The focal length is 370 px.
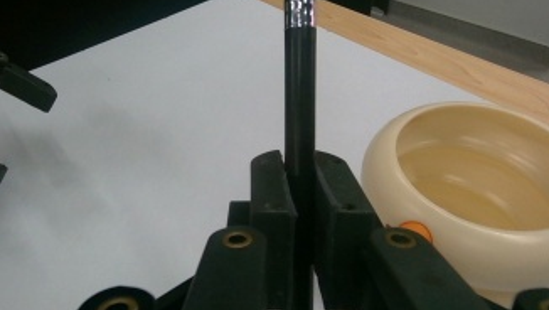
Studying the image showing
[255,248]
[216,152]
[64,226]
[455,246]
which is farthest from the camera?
[216,152]

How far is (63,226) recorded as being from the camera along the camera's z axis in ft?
0.891

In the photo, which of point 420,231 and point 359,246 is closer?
point 359,246

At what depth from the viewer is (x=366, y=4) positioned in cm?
129.6

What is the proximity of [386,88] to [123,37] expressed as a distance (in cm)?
34.2

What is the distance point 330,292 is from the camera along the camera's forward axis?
3.10 inches

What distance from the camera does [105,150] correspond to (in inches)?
13.00

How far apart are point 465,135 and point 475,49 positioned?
5.182ft

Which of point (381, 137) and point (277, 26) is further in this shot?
point (277, 26)

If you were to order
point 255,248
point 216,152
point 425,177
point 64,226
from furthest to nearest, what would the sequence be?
point 216,152 > point 64,226 > point 425,177 > point 255,248

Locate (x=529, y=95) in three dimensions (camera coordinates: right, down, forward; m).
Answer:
(0.259, -0.060, 0.380)

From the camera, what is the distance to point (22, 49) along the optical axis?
1.880ft

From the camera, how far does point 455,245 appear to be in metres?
0.143

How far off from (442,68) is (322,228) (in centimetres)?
40.2

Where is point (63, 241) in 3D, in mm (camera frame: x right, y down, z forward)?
(-157, 65, 263)

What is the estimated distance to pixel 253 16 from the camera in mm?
502

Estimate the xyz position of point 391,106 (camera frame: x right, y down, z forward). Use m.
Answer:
(0.110, -0.045, 0.351)

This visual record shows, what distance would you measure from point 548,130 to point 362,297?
0.517 ft

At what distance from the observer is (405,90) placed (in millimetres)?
368

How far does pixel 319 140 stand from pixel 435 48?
0.783 ft

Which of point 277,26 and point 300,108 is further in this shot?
point 277,26

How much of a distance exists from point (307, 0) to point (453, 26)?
1.805m

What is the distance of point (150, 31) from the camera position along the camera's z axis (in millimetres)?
488
